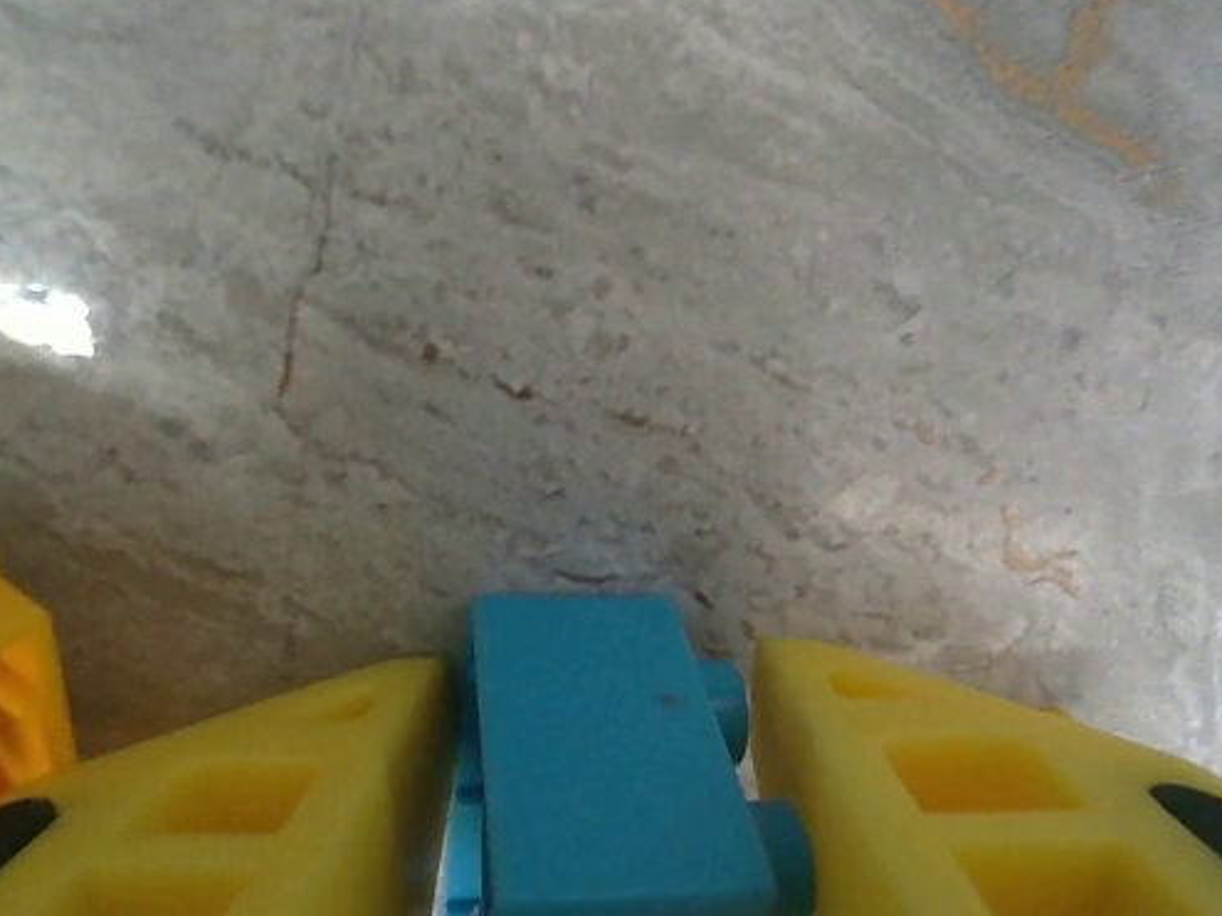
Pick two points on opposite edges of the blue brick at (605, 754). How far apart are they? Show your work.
Actual span ~ 1.9 cm
Edge pixels: (477, 754), (731, 754)
Span in the image = 731 - 477 = 254 px
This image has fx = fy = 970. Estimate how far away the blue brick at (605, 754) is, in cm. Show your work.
Depth = focal length * actual span / span in the image = 970 * 1.9 / 254 = 7.3 cm
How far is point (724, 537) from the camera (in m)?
0.091
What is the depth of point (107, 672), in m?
0.084
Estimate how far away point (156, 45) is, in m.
0.066
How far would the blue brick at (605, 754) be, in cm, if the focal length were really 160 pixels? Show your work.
Depth = focal length * actual span / span in the image = 160 * 1.9 / 254 = 1.2 cm
